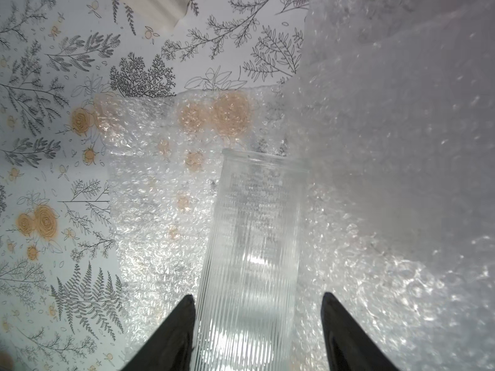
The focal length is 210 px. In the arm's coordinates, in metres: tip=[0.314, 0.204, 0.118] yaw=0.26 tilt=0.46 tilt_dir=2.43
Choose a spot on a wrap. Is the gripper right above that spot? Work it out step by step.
Wrap: at (421, 144)
Spot straight below the gripper: (286, 235)
Gap right in the picture ~ 0.102 m
Gap up in the picture ~ 0.075 m
Picture right, in the arm's axes = (cos(yaw), sin(yaw)) = (cos(0.26), sin(0.26)) = (0.966, 0.257)
Picture up, in the arm's axes = (-sin(yaw), cos(yaw)) = (-0.257, 0.966)
Move = gap right * picture right + gap up * picture up = 0.102 * (0.966, 0.257) + 0.075 * (-0.257, 0.966) = (0.079, 0.099) m
Target = tip + move = (0.314, 0.204) + (0.079, 0.099) = (0.393, 0.303) m
Length of the move = sqrt(0.079**2 + 0.099**2) = 0.127 m
Lined up (within 0.02 m)? 0.127 >= 0.02, so no
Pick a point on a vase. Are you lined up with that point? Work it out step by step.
Vase: at (251, 251)
Spot straight below the gripper: (286, 235)
Gap right in the picture ~ -0.034 m
Gap up in the picture ~ -0.018 m
Picture right, in the arm's axes = (cos(yaw), sin(yaw)) = (cos(0.26), sin(0.26)) = (0.966, 0.257)
Picture up, in the arm's axes = (-sin(yaw), cos(yaw)) = (-0.257, 0.966)
Move = gap right * picture right + gap up * picture up = -0.034 * (0.966, 0.257) + (-0.018) * (-0.257, 0.966) = (-0.028, -0.026) m
Target = tip + move = (0.314, 0.204) + (-0.028, -0.026) = (0.286, 0.178) m
Length of the move = sqrt((-0.028)**2 + (-0.026)**2) = 0.038 m
Lined up (within 0.02 m)? 0.038 >= 0.02, so no
